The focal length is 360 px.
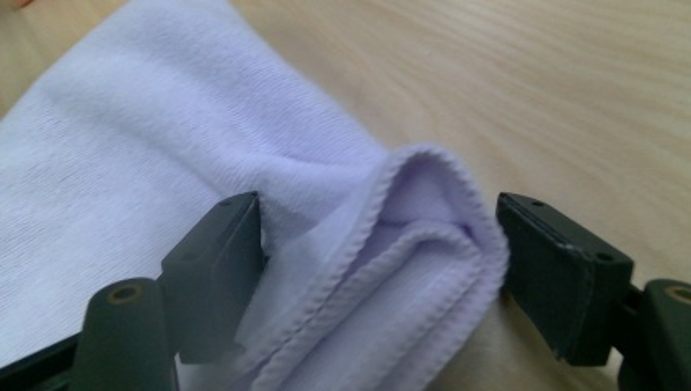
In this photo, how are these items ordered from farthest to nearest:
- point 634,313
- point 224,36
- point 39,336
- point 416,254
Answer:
point 224,36 → point 39,336 → point 416,254 → point 634,313

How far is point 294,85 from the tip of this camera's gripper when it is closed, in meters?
0.059

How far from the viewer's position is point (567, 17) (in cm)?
13.8

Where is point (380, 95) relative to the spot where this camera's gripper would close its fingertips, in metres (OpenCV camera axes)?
(0.006, -0.048, 0.033)

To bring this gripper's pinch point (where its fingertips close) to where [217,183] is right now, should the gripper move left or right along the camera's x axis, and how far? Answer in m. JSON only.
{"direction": "left", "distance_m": 0.051}

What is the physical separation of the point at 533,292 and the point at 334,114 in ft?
0.268

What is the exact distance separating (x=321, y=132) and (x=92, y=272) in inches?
3.74

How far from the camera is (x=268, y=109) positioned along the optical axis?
130 mm

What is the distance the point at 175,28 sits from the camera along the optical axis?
0.146 meters

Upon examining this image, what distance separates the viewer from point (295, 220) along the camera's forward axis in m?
0.100

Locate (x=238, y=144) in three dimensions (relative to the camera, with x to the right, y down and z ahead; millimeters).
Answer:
(-37, -18, 124)

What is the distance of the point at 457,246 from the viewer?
85 mm

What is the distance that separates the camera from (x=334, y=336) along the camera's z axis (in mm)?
85

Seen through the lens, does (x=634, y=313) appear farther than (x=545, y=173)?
No

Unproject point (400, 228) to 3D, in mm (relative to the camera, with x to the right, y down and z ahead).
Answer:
(14, 9, 90)

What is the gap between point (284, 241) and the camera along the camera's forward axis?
0.102 metres

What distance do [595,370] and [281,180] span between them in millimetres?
94

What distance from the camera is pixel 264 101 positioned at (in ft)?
0.433

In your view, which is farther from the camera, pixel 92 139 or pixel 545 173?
pixel 92 139

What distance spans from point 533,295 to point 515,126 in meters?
0.068

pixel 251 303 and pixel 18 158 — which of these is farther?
pixel 18 158

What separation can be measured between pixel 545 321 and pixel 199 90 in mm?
136

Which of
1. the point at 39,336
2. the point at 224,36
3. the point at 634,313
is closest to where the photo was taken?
the point at 634,313

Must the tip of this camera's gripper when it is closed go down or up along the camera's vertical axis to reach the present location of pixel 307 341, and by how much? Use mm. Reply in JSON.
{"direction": "down", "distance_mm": 27}

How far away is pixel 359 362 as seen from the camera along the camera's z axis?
0.079m

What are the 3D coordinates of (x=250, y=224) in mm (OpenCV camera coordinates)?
(-25, 8, 92)

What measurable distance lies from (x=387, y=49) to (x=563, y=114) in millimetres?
76
